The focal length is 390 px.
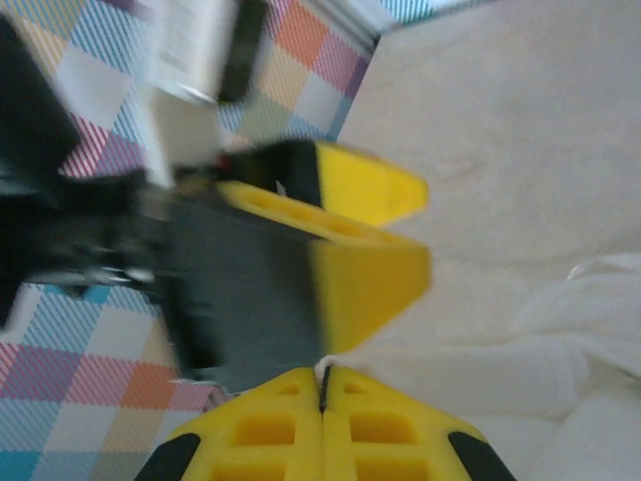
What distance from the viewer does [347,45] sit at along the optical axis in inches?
30.06

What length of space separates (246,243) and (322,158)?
0.402ft

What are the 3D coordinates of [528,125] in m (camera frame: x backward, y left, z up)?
(-0.431, -0.235, 0.128)

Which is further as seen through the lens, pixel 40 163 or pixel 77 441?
pixel 77 441

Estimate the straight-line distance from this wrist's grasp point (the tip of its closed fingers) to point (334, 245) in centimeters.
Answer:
3.5

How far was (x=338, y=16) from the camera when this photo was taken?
0.720m

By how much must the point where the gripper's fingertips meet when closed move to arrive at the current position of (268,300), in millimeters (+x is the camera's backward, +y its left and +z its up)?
(-11, 14, 20)

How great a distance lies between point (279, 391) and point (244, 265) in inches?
1.40

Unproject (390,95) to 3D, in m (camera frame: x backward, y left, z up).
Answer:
(-0.644, -0.122, 0.240)

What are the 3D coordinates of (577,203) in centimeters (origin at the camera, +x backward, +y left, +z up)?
(-36.5, -24.5, 3.6)

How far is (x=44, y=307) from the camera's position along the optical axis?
584 millimetres

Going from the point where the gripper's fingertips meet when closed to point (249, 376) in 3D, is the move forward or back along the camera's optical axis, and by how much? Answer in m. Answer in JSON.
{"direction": "forward", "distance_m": 0.022}

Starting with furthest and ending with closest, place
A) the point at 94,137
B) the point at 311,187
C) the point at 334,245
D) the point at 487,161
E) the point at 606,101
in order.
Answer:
the point at 94,137 > the point at 487,161 > the point at 606,101 > the point at 311,187 > the point at 334,245

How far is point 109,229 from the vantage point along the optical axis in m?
0.167

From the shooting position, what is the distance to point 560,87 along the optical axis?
0.416 meters

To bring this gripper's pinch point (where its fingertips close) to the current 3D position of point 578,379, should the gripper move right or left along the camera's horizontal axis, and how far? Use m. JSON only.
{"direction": "right", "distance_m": 0.211}

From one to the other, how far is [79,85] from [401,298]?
0.611 metres

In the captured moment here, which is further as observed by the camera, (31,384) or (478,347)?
(31,384)

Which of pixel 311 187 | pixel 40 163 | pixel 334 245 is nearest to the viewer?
pixel 334 245

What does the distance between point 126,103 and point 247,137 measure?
0.200m

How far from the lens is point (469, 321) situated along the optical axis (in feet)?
1.345

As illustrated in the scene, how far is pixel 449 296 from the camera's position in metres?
0.437

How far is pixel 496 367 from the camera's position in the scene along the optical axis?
36.2 centimetres

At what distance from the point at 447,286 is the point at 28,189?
396mm

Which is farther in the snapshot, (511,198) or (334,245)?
(511,198)

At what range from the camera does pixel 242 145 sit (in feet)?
2.285

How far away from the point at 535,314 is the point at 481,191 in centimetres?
15.3
